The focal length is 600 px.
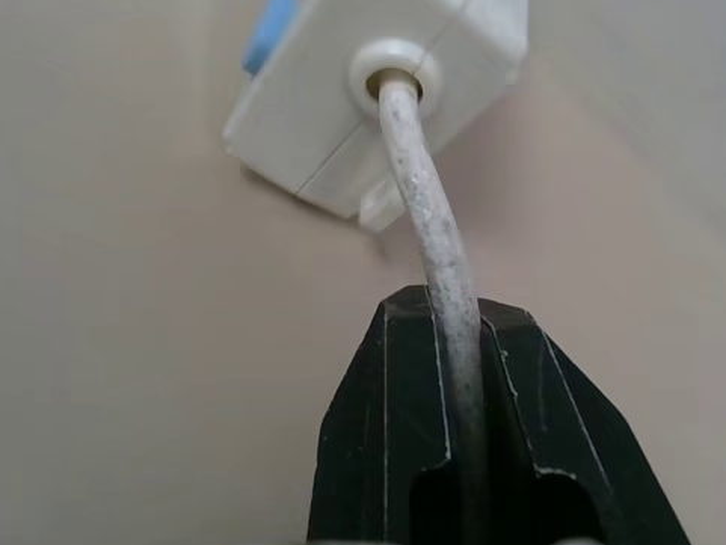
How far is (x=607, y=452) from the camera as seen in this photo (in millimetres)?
62

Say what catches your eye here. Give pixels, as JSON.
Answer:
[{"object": "cord", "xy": [430, 216]}]

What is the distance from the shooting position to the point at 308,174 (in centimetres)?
12.8

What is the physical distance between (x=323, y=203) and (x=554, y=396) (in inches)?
3.34

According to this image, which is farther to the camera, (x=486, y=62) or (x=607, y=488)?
(x=486, y=62)

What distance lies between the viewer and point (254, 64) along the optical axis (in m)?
0.116

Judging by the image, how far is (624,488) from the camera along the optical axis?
5.9 cm

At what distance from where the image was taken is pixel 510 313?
0.258 ft

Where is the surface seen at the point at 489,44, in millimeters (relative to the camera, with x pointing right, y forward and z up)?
(23, 107, 42)

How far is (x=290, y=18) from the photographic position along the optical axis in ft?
0.345

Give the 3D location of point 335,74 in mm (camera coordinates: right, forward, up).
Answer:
(-5, 105, 35)

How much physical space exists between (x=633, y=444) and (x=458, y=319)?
0.025 meters

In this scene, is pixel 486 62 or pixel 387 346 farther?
pixel 486 62

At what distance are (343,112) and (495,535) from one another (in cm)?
7.7

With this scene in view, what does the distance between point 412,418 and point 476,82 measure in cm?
7.1

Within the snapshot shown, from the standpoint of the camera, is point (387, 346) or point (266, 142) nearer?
point (387, 346)

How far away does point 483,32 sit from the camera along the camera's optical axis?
10.6 cm

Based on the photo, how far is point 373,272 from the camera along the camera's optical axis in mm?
147
